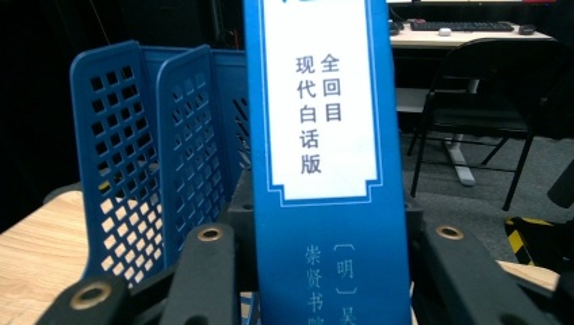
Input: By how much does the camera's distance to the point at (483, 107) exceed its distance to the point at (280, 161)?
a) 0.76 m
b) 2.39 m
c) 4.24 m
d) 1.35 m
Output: d
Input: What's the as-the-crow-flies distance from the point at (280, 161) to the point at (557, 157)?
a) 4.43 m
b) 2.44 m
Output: b
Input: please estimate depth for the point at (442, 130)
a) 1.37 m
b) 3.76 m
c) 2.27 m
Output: a
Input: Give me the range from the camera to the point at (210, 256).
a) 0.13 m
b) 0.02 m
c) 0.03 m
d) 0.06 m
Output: d
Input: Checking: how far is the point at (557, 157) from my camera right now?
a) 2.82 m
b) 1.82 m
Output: b
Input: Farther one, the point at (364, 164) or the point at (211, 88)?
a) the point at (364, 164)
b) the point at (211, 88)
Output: b
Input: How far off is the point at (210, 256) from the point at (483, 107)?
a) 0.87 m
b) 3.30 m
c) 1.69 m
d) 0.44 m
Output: c
